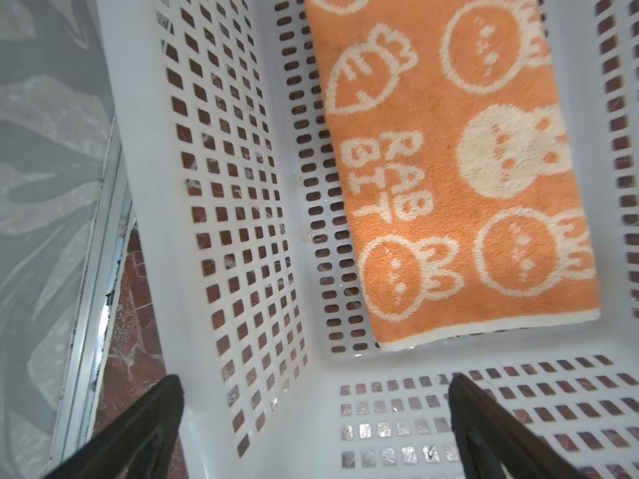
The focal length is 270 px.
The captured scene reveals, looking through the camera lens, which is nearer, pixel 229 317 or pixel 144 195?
pixel 144 195

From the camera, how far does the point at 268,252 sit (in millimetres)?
157

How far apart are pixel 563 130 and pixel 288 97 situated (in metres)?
0.169

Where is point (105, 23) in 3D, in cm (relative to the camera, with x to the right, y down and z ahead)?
(-7.5, -7.1, 9.3)

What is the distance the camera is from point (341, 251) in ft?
0.638

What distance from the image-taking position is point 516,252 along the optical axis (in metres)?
0.161

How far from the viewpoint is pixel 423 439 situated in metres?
0.140

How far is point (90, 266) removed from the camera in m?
0.267

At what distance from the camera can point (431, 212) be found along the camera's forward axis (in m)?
0.167

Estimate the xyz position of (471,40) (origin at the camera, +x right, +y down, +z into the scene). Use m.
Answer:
(0.090, -0.111, 0.161)

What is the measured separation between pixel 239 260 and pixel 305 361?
0.087 meters

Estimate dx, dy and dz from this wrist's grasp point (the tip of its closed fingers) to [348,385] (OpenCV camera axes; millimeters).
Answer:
(21, 40, 85)

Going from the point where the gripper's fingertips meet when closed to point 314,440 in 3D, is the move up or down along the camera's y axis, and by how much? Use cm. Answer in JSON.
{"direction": "down", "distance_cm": 5.4}

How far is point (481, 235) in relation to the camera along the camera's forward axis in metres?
0.164

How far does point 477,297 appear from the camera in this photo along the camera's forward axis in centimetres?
16.6

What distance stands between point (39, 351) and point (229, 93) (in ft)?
0.960

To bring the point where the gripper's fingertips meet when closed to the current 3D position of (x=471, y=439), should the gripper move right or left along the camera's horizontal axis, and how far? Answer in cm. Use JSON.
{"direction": "right", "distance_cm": 4.8}

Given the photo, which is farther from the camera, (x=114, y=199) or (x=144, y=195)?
(x=114, y=199)

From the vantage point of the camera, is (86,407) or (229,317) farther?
(86,407)

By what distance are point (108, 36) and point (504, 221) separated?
0.674 ft

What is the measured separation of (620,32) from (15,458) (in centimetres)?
54.5

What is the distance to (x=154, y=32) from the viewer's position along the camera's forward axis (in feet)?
0.323

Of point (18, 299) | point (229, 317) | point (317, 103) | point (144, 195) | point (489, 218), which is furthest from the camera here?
point (18, 299)

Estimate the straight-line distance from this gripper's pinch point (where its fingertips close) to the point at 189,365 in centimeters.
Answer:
4.6

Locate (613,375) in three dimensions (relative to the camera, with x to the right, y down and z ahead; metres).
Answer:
(0.160, 0.069, 0.149)

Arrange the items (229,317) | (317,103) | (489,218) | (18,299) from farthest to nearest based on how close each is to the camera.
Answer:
(18,299) > (317,103) > (489,218) > (229,317)

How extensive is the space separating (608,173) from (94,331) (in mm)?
417
